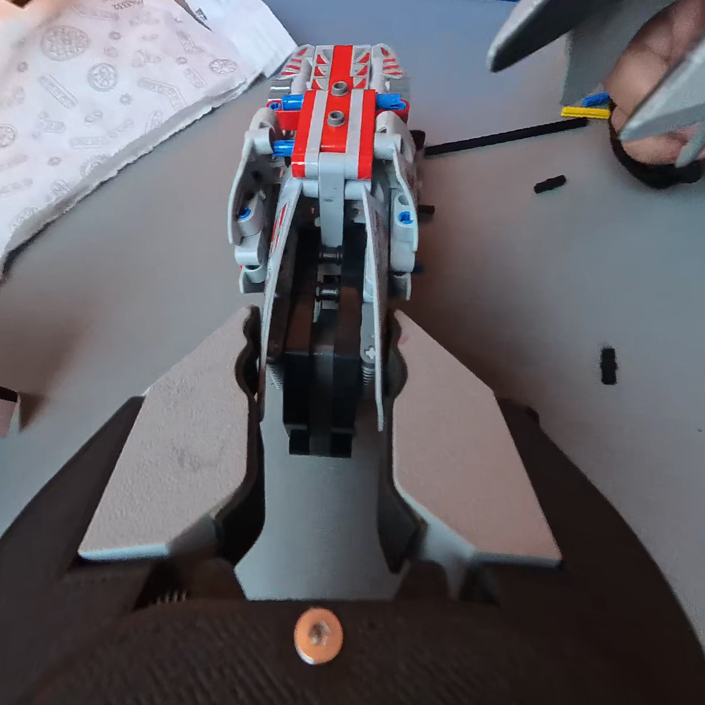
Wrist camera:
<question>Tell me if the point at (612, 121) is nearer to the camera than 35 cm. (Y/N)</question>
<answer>Y.</answer>
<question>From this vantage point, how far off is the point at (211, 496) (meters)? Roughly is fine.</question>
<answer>0.07 m.</answer>
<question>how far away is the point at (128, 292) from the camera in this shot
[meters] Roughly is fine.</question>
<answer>0.21 m.</answer>
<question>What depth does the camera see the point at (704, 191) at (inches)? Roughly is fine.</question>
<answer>9 in.</answer>
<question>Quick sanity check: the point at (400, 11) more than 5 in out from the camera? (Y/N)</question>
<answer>Y.</answer>
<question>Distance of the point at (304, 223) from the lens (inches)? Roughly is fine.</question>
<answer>6 in.</answer>
